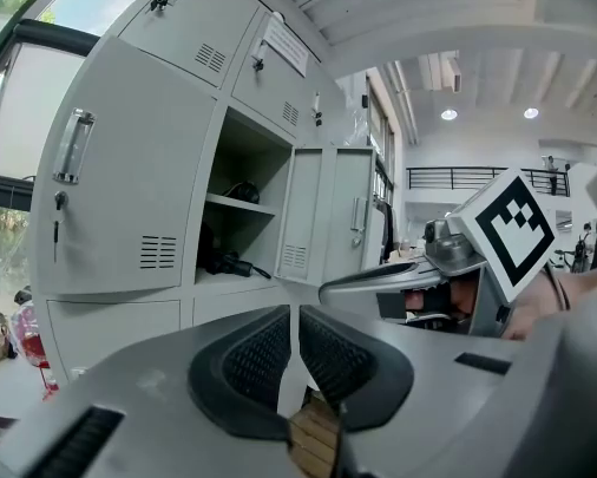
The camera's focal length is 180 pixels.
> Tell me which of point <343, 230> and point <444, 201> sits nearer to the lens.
point <343, 230>
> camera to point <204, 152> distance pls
32 cm
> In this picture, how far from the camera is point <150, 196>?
24 cm
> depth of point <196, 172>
31 cm
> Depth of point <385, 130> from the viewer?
475 cm
